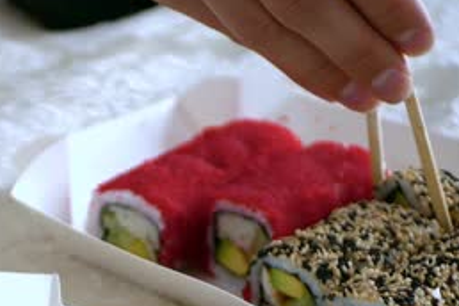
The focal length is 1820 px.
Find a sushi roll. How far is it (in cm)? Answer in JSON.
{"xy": [333, 258], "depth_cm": 59.3}
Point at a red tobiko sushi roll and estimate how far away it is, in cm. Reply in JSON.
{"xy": [159, 210], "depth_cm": 64.8}
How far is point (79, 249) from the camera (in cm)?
64.4
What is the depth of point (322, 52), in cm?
54.5
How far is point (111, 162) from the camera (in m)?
0.711
